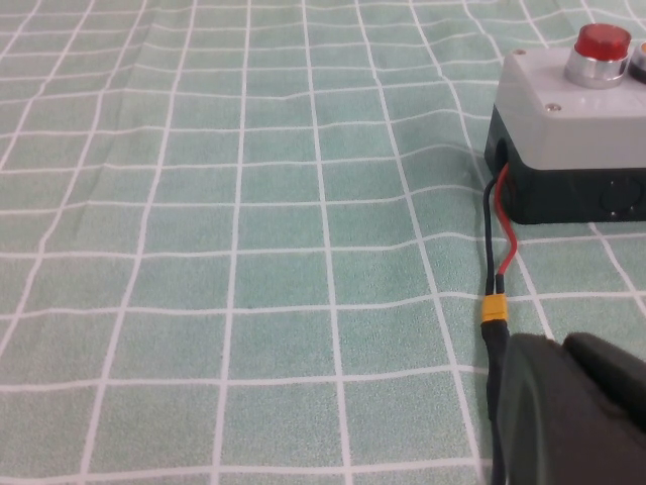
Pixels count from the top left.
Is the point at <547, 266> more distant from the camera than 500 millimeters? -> nope
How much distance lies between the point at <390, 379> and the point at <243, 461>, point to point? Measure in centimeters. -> 6.7 centimeters
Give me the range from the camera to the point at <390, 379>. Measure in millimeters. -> 257 millimeters
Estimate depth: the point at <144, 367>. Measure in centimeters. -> 27.4 centimeters
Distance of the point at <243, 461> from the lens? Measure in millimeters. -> 236 millimeters
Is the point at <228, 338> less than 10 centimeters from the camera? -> nope
